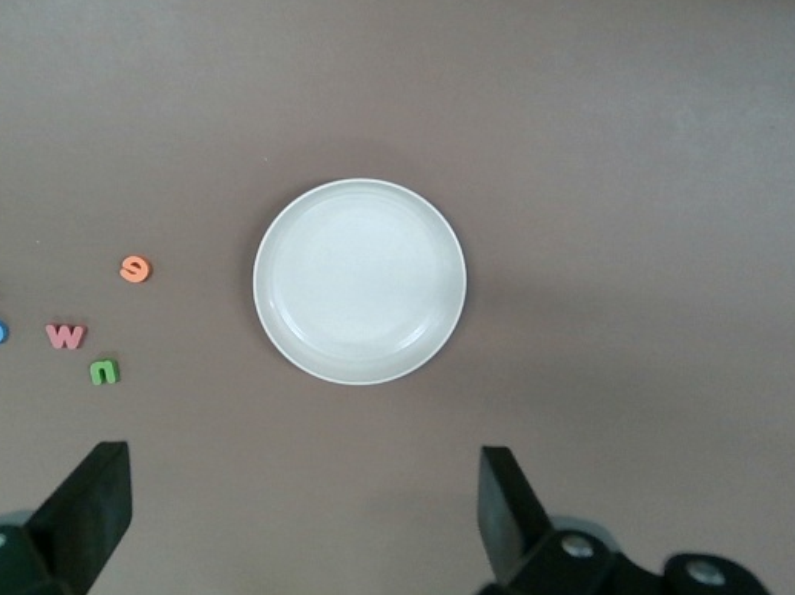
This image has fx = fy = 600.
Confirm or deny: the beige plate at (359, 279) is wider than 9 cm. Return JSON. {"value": true}
